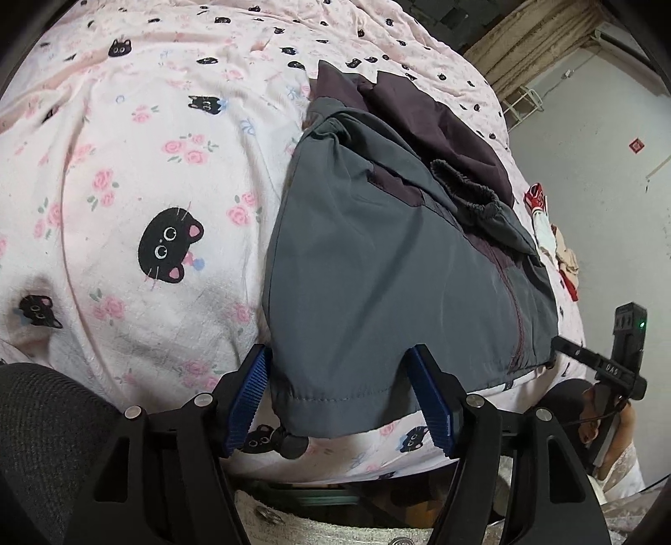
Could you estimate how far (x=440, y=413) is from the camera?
73mm

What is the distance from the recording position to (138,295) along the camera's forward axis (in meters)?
0.082

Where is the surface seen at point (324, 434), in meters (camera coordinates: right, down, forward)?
(-0.005, 0.063, 0.095)

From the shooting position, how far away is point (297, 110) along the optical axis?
0.569ft

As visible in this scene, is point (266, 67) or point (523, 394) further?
point (523, 394)

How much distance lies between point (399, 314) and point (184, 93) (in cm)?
20.9

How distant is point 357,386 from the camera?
10.2cm

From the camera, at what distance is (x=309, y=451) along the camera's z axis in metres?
0.137

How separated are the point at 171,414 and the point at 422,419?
0.180 m

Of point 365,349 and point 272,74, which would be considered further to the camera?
point 272,74

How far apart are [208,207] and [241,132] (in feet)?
0.192

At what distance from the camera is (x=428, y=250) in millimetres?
148

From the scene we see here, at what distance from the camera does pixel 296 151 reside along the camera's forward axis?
13.0 cm

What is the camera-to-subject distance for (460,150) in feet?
0.709

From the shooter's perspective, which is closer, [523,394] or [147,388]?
[147,388]

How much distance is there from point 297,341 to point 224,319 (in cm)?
3.2

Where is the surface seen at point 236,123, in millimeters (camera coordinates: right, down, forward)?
(-62, -100, 129)
